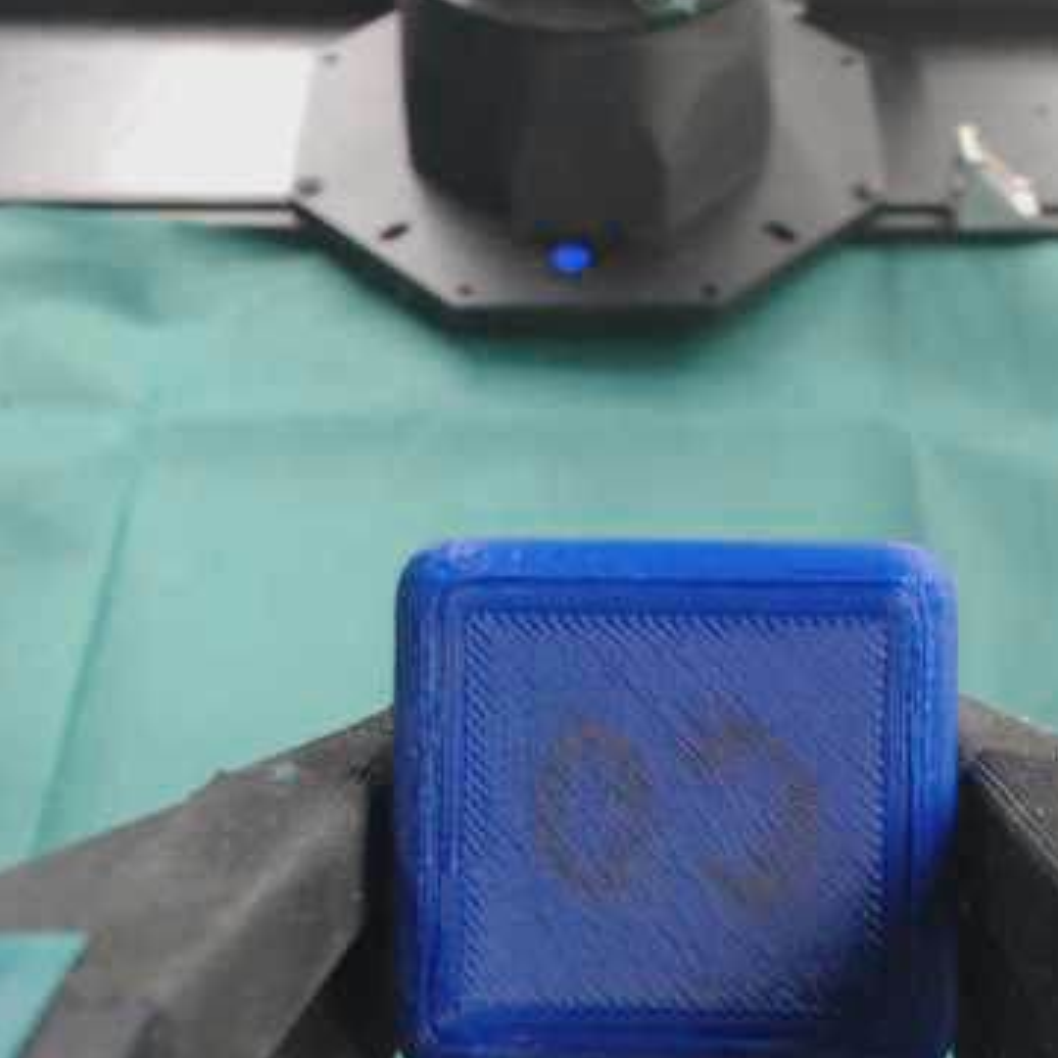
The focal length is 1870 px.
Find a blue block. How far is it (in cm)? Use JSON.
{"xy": [680, 750], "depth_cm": 14.1}
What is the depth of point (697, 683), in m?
0.141
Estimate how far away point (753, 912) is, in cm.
14.0
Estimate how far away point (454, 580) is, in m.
0.141
